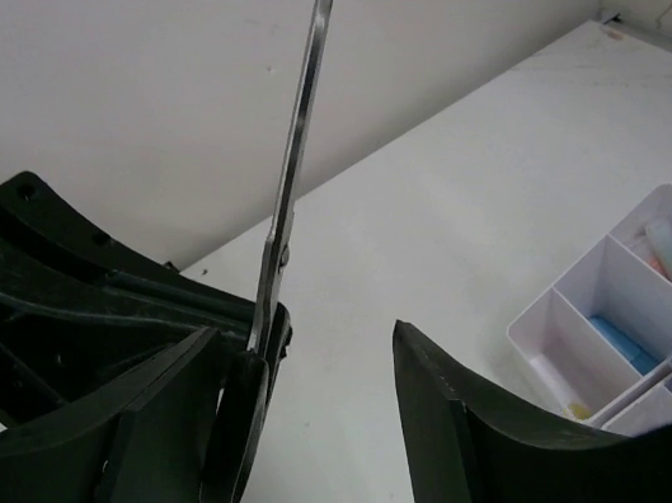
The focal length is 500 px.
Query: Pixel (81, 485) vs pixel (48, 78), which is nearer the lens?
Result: When pixel (81, 485) and pixel (48, 78) are compared by distance to the camera, the closer is pixel (81, 485).
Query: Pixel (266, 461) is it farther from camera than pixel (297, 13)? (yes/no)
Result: No
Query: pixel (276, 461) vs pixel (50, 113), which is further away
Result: Of the pair pixel (276, 461) and pixel (50, 113), the one farther out is pixel (50, 113).
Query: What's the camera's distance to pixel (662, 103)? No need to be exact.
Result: From the look of it, pixel (662, 103) is 569 mm from the camera.
